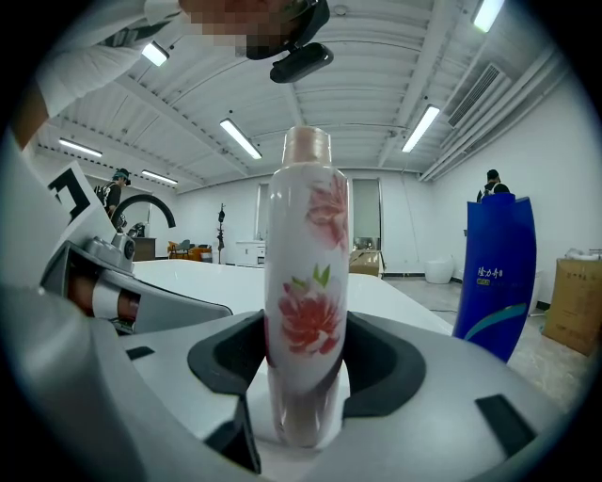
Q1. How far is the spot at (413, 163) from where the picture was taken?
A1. 2.9 m

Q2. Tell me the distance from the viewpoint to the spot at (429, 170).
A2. 2.5 m

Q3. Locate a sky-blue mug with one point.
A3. I can't see the sky-blue mug here.

